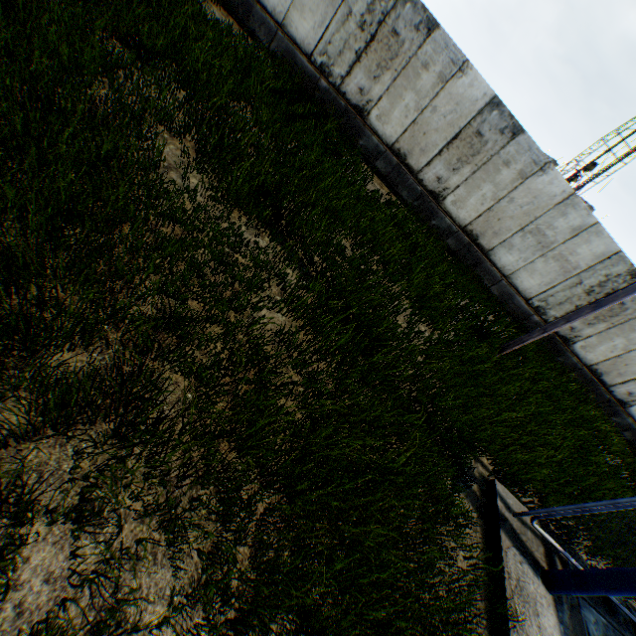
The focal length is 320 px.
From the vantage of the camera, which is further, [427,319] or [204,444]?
[427,319]

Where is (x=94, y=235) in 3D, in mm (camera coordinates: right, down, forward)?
(-2223, -827, 3168)

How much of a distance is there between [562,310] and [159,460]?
44.1ft

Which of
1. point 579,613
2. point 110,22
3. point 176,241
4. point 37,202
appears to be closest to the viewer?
point 37,202

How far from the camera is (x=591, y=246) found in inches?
396

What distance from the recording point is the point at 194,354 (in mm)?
3404

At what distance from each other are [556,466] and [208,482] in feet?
26.5

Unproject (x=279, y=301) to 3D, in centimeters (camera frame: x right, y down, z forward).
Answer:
(-51, -22, 422)

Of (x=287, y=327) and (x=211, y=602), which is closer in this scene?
(x=211, y=602)

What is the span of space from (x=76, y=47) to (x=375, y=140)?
27.5 feet

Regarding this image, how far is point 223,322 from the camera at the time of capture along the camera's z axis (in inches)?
152

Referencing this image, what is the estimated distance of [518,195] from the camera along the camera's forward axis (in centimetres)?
1000

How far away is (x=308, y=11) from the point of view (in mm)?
9352

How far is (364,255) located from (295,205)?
2.02 meters

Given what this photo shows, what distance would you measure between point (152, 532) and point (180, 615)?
593mm

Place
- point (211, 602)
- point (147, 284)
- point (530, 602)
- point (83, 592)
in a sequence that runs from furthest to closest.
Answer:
point (530, 602)
point (147, 284)
point (211, 602)
point (83, 592)

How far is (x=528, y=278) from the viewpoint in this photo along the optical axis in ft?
36.8

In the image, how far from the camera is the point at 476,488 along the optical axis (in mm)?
5312

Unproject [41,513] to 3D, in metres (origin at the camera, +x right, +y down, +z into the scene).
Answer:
(-1.85, 1.31, 2.13)

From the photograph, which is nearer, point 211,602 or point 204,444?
point 211,602

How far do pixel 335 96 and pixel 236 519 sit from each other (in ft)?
38.3

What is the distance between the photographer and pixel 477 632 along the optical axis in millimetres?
3543

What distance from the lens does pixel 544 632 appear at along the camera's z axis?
14.0 ft
